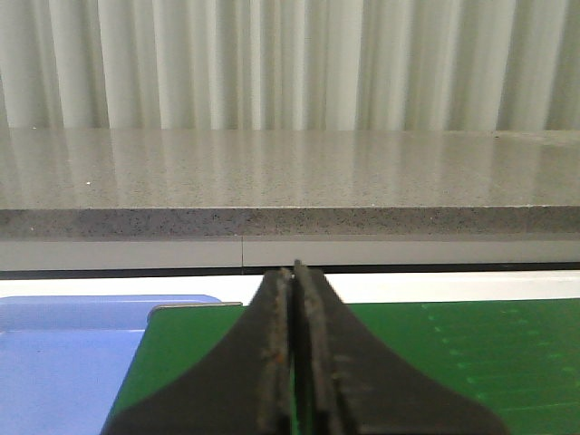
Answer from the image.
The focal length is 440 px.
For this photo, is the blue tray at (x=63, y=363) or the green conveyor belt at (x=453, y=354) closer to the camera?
green conveyor belt

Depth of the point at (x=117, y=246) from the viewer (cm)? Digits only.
57.3

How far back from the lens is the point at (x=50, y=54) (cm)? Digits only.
106.4

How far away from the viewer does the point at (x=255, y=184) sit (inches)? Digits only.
26.0

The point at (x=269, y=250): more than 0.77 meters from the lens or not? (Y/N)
N

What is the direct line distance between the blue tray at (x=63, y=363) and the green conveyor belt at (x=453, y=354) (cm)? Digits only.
34.3

